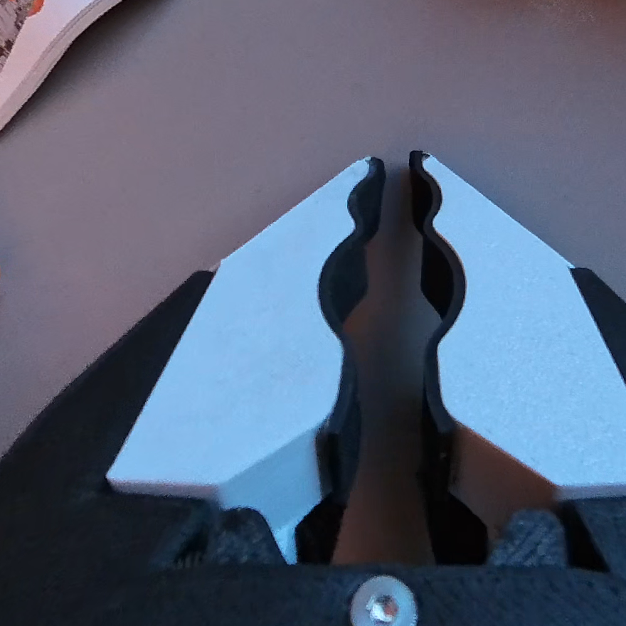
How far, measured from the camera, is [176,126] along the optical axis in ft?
0.588

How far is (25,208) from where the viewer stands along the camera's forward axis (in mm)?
198

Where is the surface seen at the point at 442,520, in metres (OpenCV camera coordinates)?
(0.031, 0.046, 0.138)

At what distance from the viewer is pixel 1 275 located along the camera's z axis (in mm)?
198

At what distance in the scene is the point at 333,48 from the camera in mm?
161

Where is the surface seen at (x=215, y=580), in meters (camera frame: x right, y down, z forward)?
(-0.008, 0.024, 0.059)

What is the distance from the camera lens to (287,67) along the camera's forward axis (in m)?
0.166

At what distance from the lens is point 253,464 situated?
0.072m

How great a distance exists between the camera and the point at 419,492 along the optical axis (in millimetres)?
141

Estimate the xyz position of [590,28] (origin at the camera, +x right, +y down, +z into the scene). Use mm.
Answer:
(74, -75, 132)

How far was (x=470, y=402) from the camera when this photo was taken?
7.4cm

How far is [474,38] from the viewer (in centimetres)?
14.5
